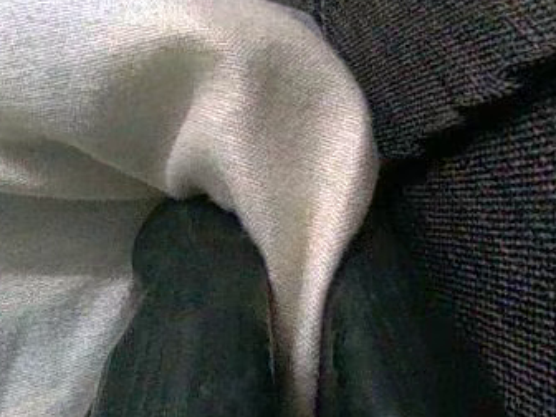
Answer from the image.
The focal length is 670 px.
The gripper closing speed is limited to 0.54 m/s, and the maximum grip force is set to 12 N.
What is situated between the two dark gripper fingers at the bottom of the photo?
A fold of pale fabric

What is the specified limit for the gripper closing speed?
0.54 m/s

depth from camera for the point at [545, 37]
7.0 cm

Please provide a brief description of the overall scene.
The photo is a close view of two dark gripper fingers at a piece of pale, woven fabric, part of which narrows into a fold. The pale fabric extends across the left side of the view. A dark, coarsely textured material fills the right side.

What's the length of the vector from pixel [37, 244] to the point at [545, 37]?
6.3 cm

